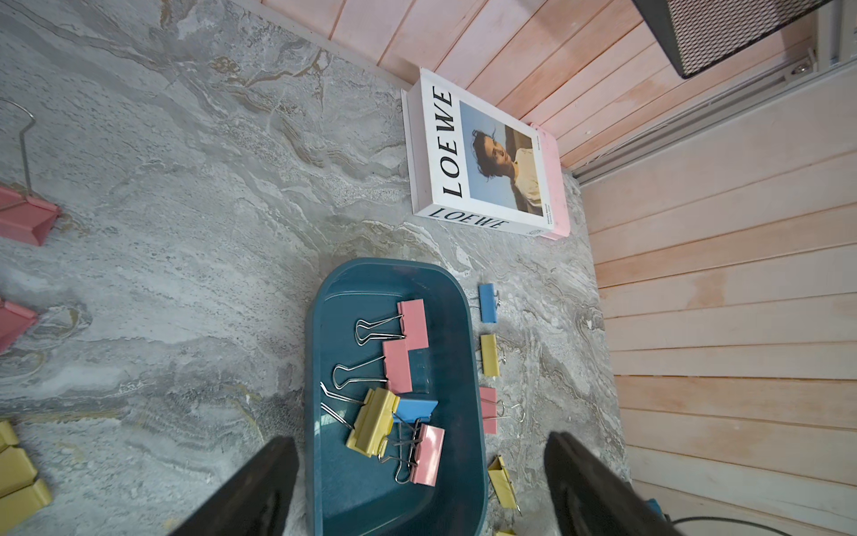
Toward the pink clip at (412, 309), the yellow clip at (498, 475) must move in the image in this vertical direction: up.
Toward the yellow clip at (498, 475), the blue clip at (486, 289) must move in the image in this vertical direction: down.
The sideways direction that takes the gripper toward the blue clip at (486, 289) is right.
